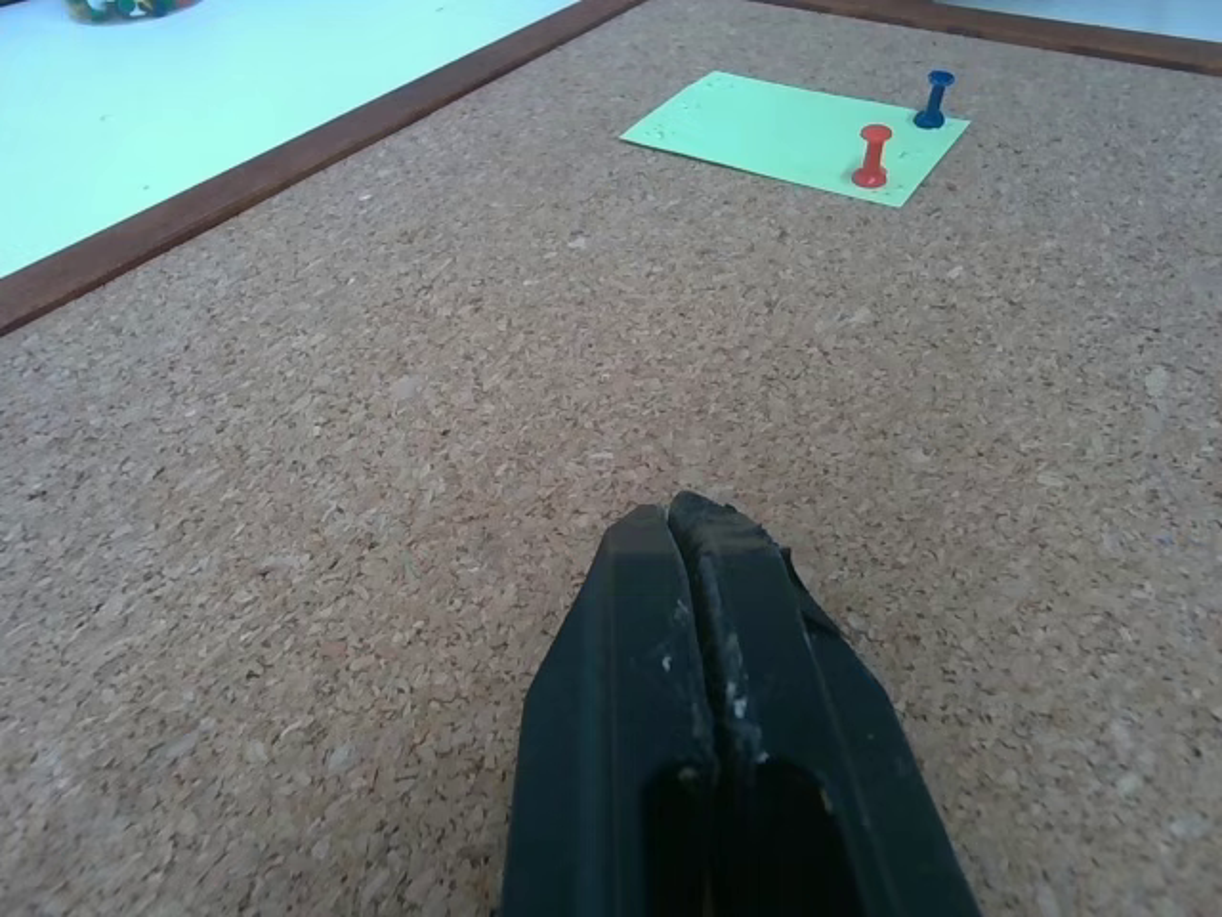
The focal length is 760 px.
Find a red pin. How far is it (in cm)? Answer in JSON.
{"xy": [873, 157], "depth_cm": 16.9}
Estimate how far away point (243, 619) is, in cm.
10.4
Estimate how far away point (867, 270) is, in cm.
15.1
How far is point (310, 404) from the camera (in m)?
0.132
